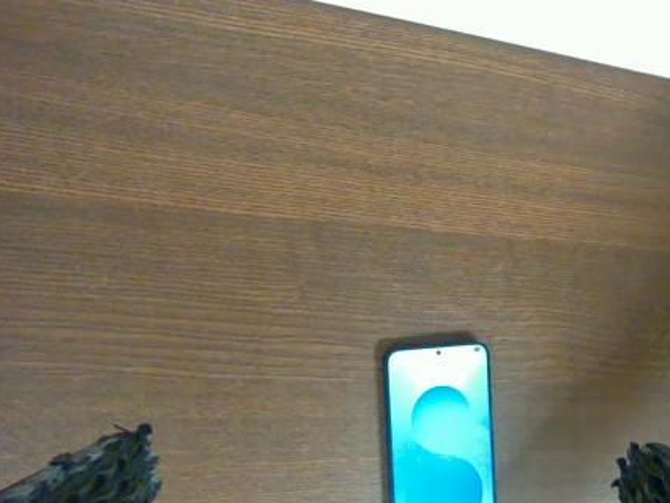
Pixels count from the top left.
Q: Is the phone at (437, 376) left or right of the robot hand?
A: right
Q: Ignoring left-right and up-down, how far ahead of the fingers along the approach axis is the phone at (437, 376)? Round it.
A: about 0.22 m
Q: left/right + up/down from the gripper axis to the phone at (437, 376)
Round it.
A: 0.03 m to the right; 0.14 m down
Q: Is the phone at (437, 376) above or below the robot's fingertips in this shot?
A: above
